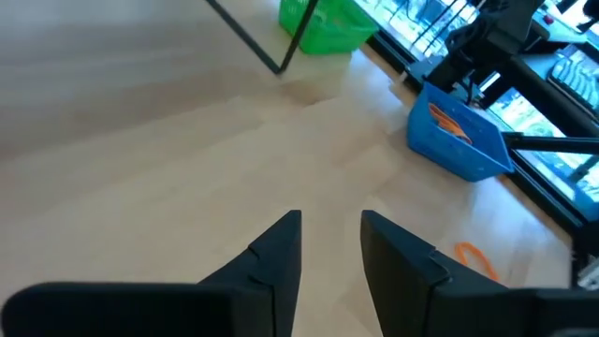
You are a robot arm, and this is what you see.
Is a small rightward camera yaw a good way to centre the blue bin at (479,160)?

yes

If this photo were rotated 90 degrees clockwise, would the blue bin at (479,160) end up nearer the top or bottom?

bottom

